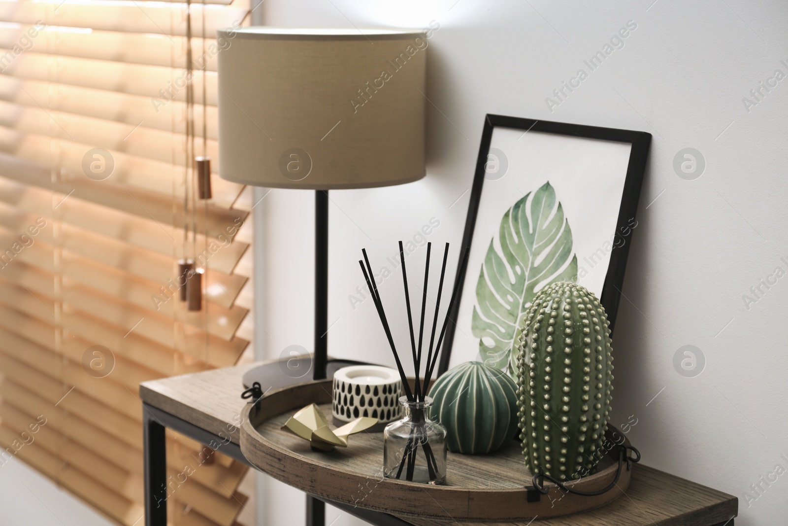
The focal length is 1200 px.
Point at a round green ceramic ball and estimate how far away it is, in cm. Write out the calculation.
Pixel: (475, 407)
Edges: (459, 365), (492, 452)
Size in pixels = sqrt((492 - 459)^2 + (452 - 365)^2) = 93 px
Actual size ≈ 9.3 cm
Distance = focal length * actual size / size in pixels = 1200 * 9.3 / 93 = 120.0 cm
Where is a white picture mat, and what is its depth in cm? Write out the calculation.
Pixel: (577, 198)
Edges: (450, 366), (599, 141)
Size in pixels = sqrt((599 - 450)^2 + (366 - 141)^2) = 270 px
Actual size ≈ 28.5 cm
Distance = focal length * actual size / size in pixels = 1200 * 28.5 / 270 = 126.7 cm
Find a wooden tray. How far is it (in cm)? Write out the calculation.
Pixel: (398, 497)
Edges: (240, 437), (615, 497)
Size in pixels = sqrt((615 - 240)^2 + (497 - 437)^2) = 380 px
Actual size ≈ 35.4 cm
Distance = focal length * actual size / size in pixels = 1200 * 35.4 / 380 = 111.8 cm
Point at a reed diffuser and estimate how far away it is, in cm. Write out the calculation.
Pixel: (415, 426)
Edges: (401, 241), (415, 480)
Size in pixels = sqrt((415 - 401)^2 + (480 - 241)^2) = 239 px
Actual size ≈ 22.5 cm
Distance = focal length * actual size / size in pixels = 1200 * 22.5 / 239 = 113.0 cm
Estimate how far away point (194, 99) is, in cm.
172.1
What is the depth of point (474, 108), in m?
1.39
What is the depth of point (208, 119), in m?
1.74
